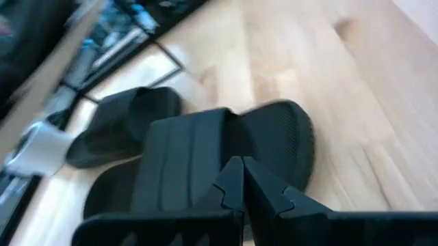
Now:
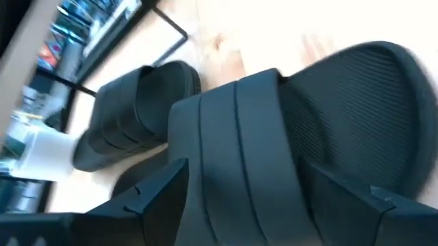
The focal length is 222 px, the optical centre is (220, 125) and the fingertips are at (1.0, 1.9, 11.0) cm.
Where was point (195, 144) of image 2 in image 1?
[161, 156]
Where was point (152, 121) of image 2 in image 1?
[139, 132]
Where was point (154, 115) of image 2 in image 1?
[141, 127]
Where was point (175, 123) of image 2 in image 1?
[151, 137]
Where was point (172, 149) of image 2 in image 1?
[144, 158]
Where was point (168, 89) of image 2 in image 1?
[154, 109]
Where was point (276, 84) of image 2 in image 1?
[222, 121]
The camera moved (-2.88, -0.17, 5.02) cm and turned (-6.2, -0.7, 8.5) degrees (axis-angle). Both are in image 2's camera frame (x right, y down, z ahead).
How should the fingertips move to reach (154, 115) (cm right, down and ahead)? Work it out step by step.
In image 1: (141, 127)
Lens distortion: small, but the point shifts too little to triangulate reliably
Depth by eye ≈ 22.4 cm
Right of the camera = (x - centre x) × depth / focal length = (154 - 220) × 22.4 / 222 = -6.7 cm
Down from the camera = (y - centre y) × depth / focal length = (115 - 125) × 22.4 / 222 = -1.0 cm
From the fingertips = (right, down, depth) - fingertips = (-6.7, -1.0, 22.4) - (1.0, 1.9, 11.0) = (-7.7, -2.9, 11.4) cm
Would the fingertips close on that exact spot? no
